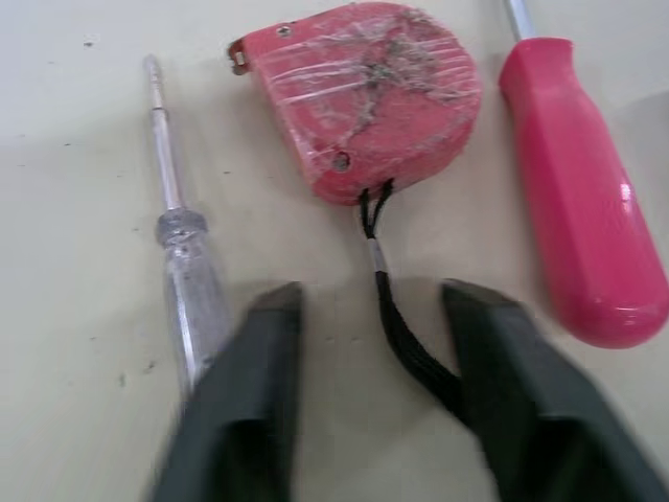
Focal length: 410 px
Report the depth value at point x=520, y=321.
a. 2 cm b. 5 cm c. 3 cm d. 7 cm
d
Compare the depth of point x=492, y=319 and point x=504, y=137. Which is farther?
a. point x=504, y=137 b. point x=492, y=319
a
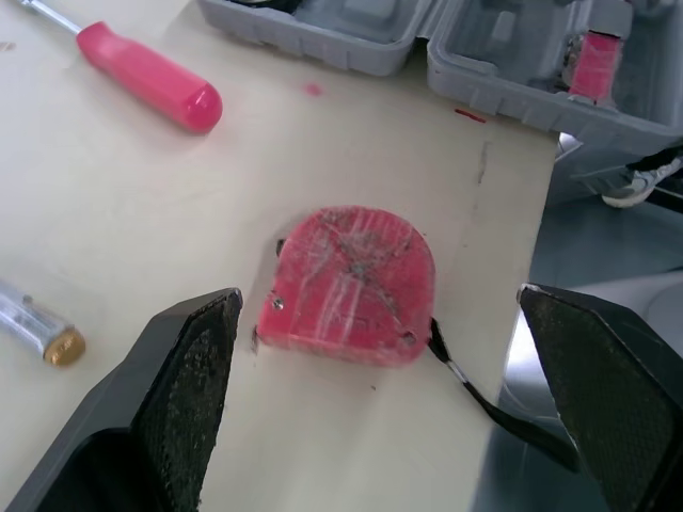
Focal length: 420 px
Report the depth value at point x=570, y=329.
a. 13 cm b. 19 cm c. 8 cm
c
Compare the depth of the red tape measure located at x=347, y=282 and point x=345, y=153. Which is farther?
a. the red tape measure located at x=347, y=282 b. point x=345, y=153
b
